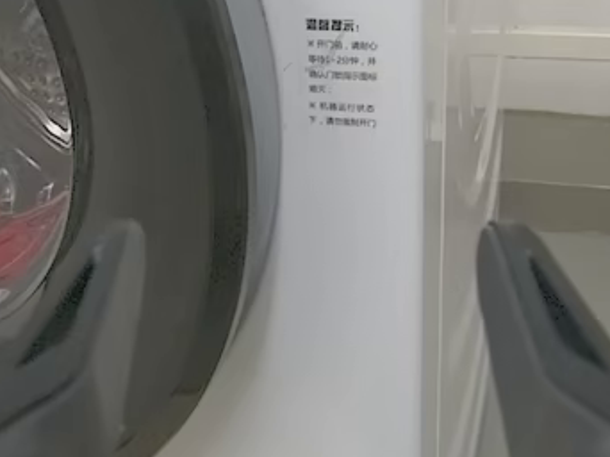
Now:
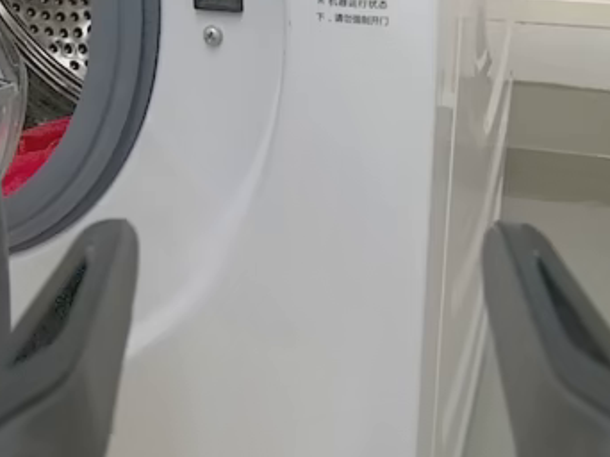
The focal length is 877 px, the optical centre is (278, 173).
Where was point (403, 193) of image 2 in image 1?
[397, 277]
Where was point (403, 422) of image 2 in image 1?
out of view
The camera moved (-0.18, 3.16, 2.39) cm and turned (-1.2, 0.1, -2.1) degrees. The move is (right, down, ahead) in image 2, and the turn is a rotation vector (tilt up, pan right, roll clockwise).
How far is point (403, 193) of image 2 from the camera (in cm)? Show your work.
Same point in image 1: (397, 277)
Lens distortion: small
Corrected for the turn = (397, 277) rotated by (1.2, -0.1, 2.1) degrees = (392, 263)
Parallax in y = 263 - 193 = 70 px
Pixels from centre = 263 - 173 = 90 px
Depth = (focal length * move down - pixels from centre * move ahead) / parallax = (877 * 3.16 - 90 * 2.39) / 70 = (2771.32 - 215.1) / 70 = 2556.22 / 70 = 36.5 cm
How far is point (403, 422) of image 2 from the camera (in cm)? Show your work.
Same point in image 1: out of view, so can't triangulate
Estimated depth ≈ 41.8 cm
